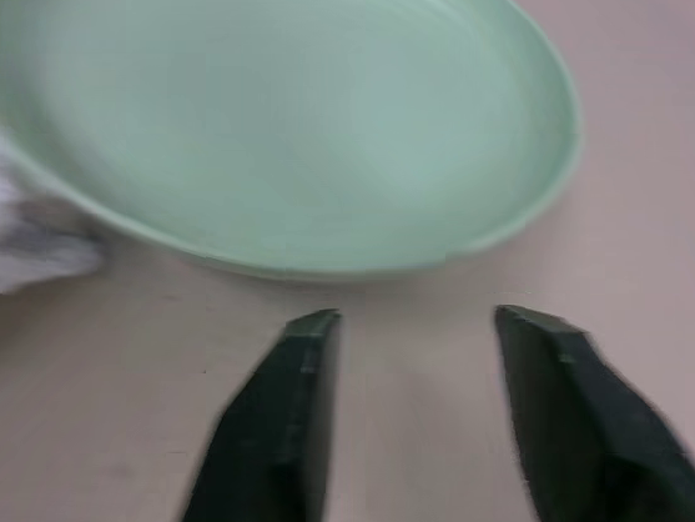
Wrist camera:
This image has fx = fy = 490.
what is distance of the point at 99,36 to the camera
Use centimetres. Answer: The depth is 17.6 centimetres.
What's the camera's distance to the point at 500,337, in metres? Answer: Its depth is about 0.098 metres.
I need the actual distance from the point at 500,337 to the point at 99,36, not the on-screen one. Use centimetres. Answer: Straight line: 17.0 centimetres.
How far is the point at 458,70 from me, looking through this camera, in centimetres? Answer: It's about 22.0 centimetres away.
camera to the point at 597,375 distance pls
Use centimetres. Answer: Maybe 6.9 centimetres.
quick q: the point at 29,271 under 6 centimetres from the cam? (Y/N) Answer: N
